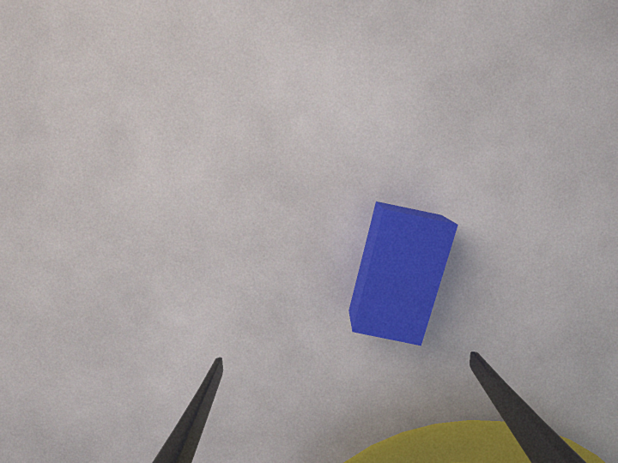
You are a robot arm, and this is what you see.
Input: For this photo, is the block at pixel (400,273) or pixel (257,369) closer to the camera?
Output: The nearer one is the block at pixel (400,273).
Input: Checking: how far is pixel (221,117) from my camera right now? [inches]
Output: About 7.2 in.
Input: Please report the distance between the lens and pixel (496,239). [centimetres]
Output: That's 19.2 cm.
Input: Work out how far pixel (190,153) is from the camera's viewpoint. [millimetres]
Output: 186 mm from the camera.
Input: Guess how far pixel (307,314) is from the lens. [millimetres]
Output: About 204 mm from the camera.
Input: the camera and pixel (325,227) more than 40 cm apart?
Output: No
